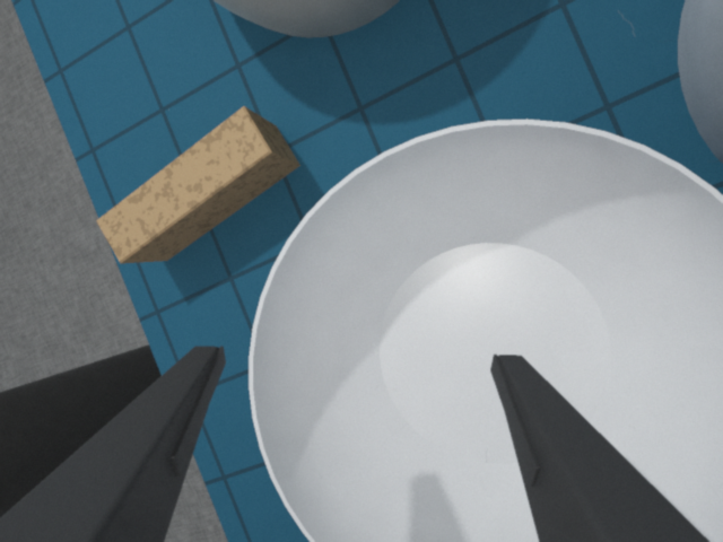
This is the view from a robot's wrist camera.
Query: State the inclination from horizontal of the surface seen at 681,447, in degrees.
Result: 49°.
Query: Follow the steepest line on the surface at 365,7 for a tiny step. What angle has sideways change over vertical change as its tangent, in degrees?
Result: 11°.
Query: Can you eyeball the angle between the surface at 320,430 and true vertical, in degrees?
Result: 35°.
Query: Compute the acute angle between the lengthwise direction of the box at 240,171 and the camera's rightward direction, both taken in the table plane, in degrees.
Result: 32°.
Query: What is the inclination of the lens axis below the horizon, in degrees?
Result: 77°.
